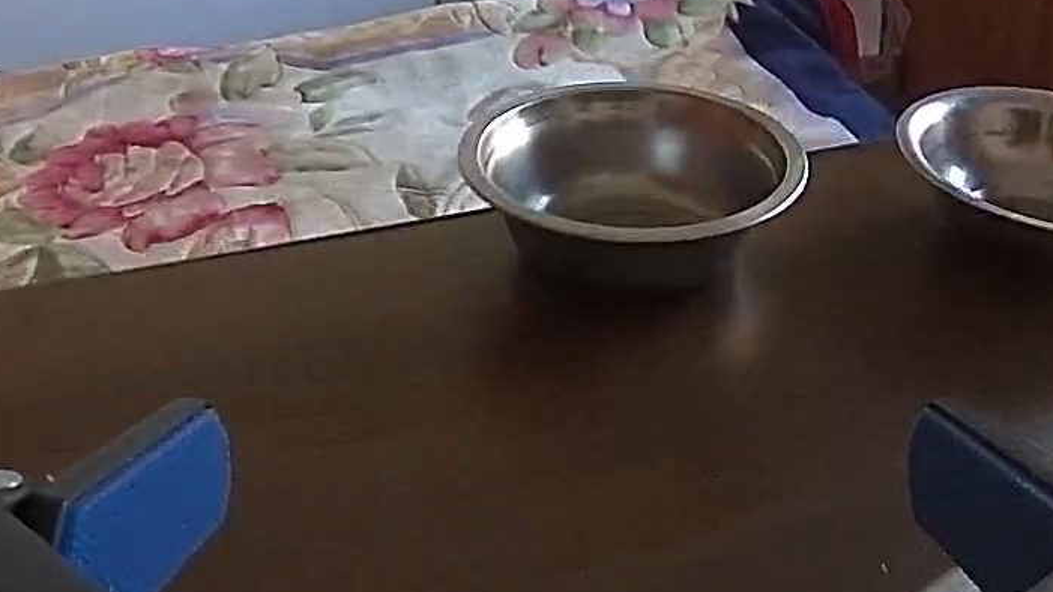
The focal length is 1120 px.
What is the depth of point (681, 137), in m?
0.459
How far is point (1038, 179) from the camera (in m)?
0.469
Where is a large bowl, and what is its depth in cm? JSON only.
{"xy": [628, 187], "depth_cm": 46.2}
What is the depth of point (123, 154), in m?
1.095
